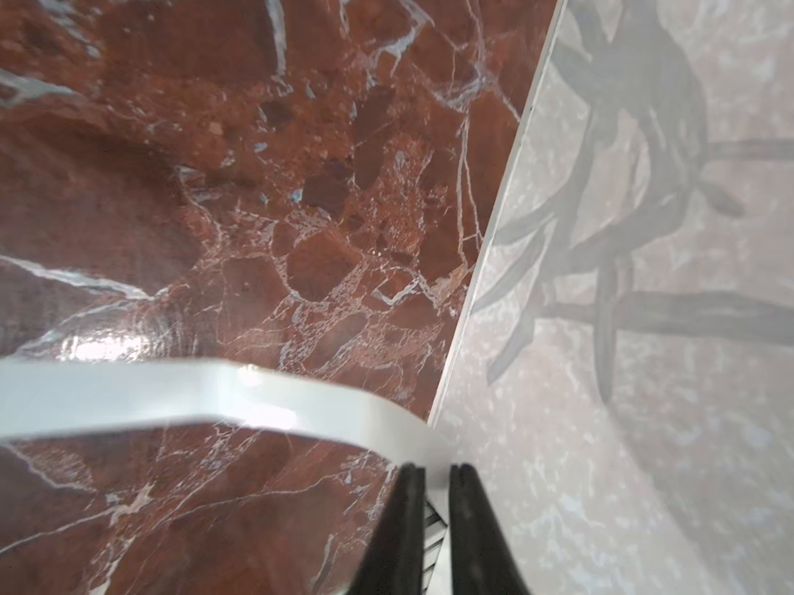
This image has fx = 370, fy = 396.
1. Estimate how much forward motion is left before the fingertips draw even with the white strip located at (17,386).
The white strip located at (17,386): 3.1 centimetres.
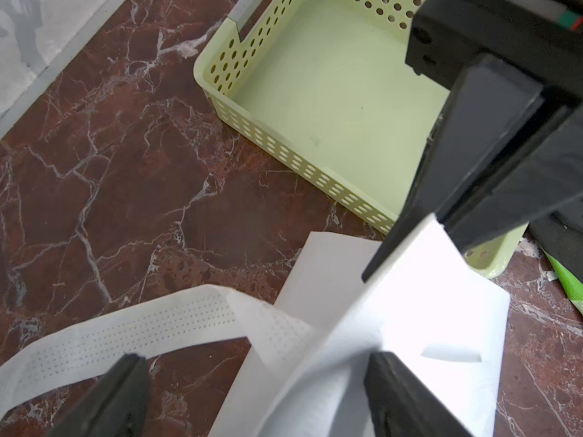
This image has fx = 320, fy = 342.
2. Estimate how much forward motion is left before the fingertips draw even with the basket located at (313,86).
The basket located at (313,86): 30.8 centimetres.
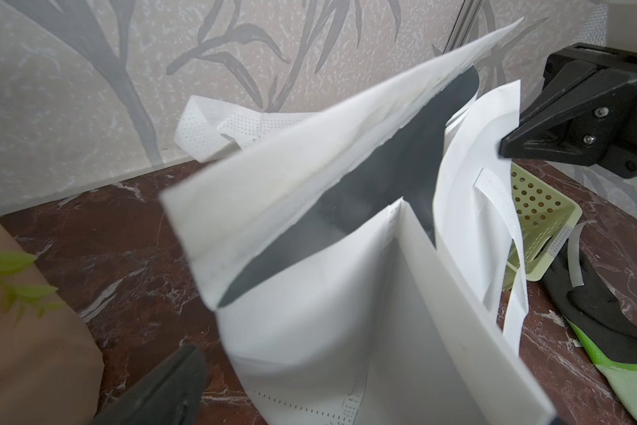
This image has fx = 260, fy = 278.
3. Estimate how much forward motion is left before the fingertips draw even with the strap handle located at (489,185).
The strap handle located at (489,185): 12.2 centimetres.
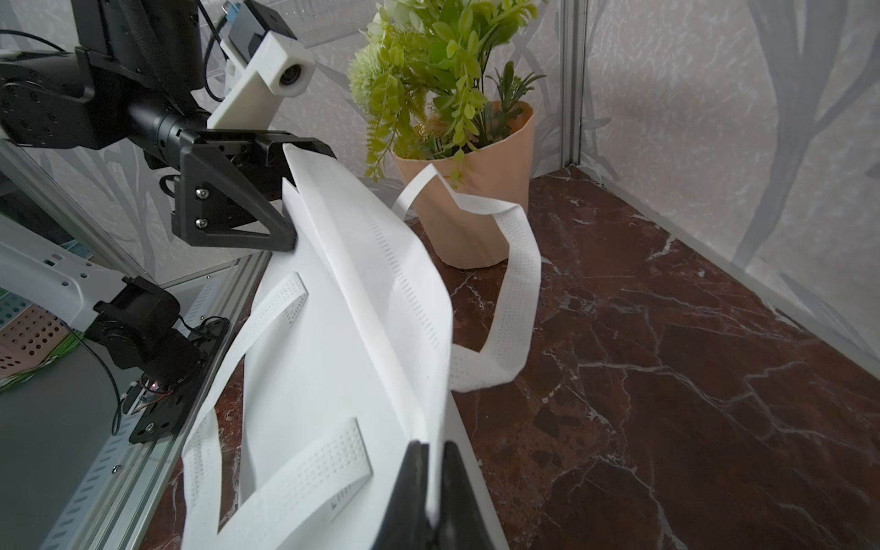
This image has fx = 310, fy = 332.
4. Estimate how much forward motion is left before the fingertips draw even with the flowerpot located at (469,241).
The flowerpot located at (469,241): 36.2 centimetres.
